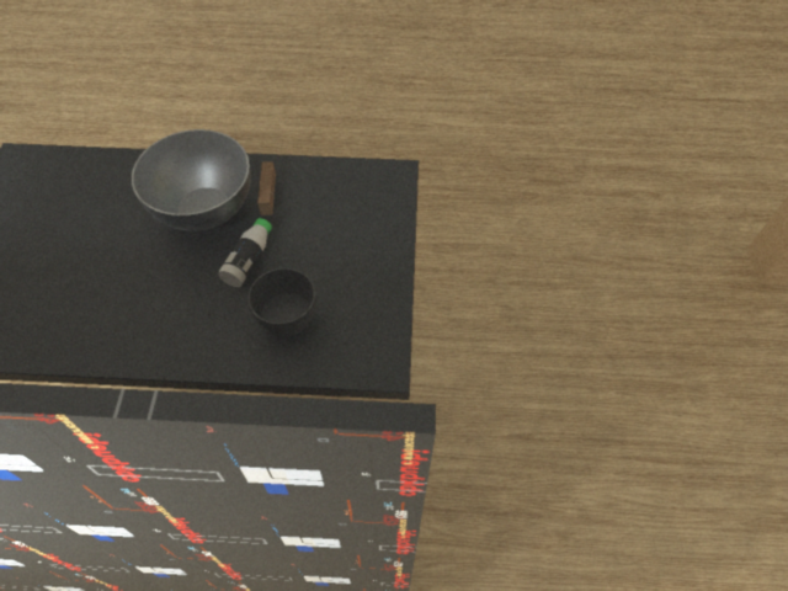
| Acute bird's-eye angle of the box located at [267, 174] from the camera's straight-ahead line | 3° |
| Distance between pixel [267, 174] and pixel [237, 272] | 229 millimeters |
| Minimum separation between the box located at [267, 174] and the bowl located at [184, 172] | 21 millimeters |
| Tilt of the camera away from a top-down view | 33° |
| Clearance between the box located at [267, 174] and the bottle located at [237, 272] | 34 millimeters |
